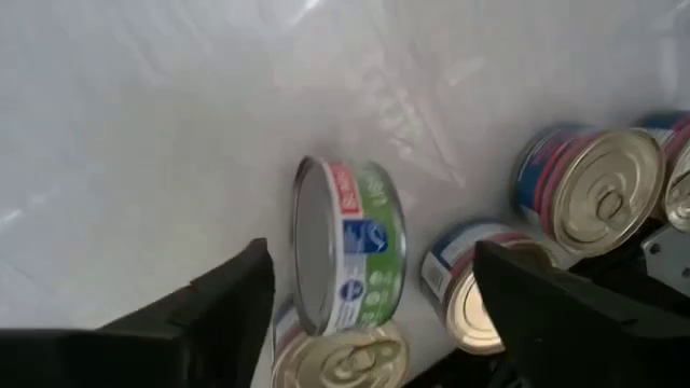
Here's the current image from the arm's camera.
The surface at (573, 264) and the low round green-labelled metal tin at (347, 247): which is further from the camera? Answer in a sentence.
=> My answer is the surface at (573, 264).
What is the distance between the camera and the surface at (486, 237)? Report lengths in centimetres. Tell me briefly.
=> Depth: 22.1 cm.
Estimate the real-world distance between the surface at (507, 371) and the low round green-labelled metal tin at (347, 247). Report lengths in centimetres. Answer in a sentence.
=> It's about 23.7 cm.
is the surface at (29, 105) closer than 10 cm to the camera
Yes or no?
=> no
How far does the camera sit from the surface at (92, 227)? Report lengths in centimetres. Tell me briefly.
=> Close to 18.0 cm.
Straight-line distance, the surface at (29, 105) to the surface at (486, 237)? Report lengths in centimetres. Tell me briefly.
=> Around 25.0 cm, point to point.
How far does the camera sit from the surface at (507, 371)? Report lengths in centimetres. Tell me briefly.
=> 28.4 cm, roughly.
